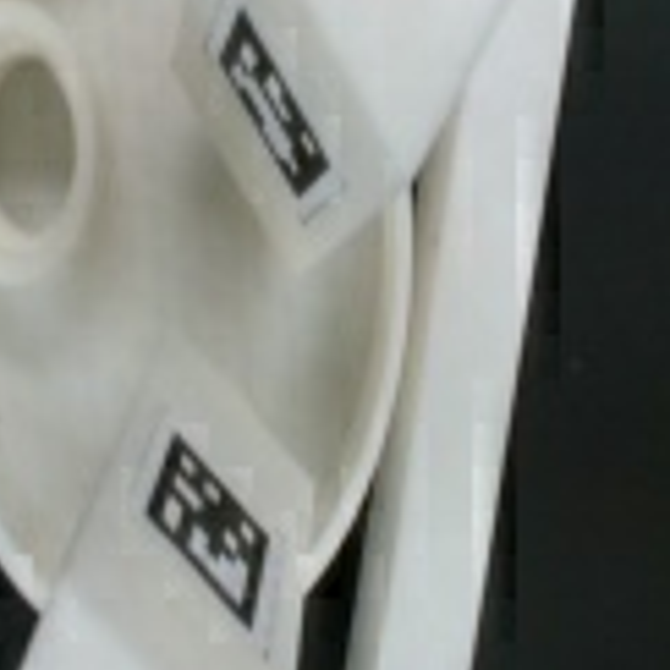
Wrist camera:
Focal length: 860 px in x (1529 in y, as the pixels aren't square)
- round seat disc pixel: x=96, y=315
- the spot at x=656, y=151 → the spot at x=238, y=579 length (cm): 13.2
